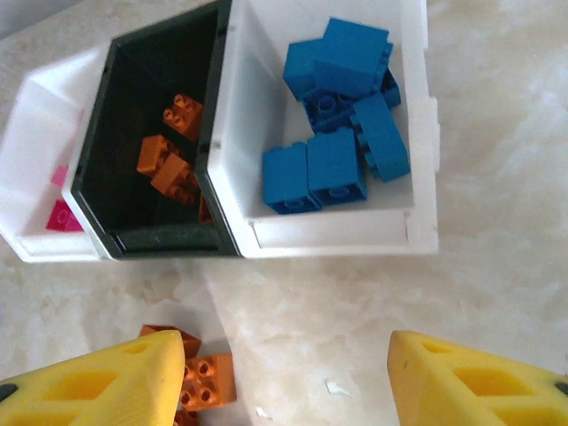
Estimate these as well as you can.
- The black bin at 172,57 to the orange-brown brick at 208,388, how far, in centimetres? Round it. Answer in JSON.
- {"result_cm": 26}
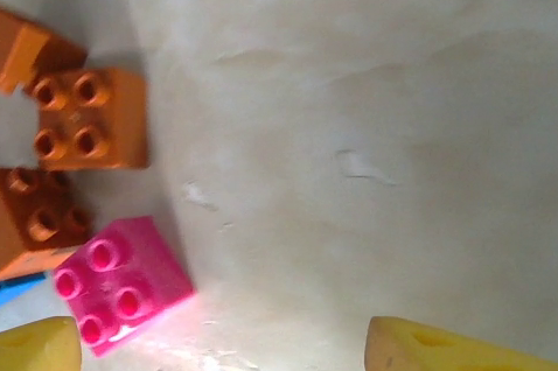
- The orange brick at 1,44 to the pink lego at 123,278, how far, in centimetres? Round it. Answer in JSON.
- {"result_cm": 8}
